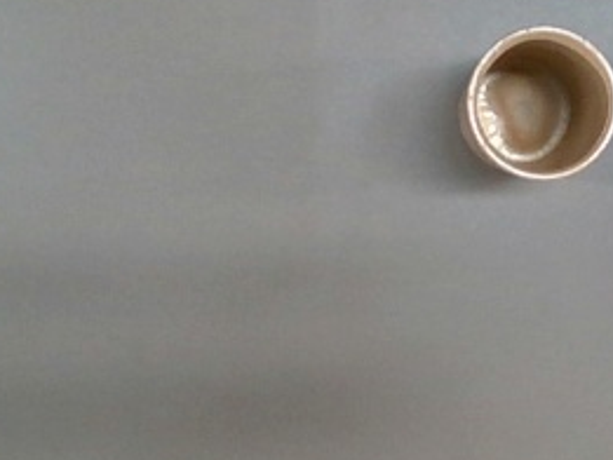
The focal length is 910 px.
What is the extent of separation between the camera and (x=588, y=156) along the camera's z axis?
0.480 meters

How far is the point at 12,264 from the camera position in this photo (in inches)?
26.06

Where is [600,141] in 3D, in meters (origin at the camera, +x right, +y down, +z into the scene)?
(0.160, -0.048, 0.481)

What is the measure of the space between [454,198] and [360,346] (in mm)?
122

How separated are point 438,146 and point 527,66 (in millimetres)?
80

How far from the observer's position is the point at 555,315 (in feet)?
2.001

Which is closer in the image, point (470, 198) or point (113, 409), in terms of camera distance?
point (470, 198)

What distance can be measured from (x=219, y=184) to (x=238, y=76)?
7.4cm

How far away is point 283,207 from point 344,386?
0.431 ft

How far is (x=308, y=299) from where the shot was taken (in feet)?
2.080

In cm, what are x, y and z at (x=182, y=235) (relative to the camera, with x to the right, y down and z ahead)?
(-8.4, 0.5, 64.2)

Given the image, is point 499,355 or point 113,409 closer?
point 499,355

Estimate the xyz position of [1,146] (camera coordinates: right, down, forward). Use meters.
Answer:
(-0.206, -0.056, 0.654)

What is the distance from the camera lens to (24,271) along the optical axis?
661 mm

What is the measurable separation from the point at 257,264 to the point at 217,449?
0.137 meters

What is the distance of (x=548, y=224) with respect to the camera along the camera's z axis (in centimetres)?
60.4

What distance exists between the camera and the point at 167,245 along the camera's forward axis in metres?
0.645

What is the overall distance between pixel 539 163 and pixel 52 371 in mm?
369

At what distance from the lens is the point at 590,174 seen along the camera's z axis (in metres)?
0.597

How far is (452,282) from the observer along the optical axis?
2.029 feet
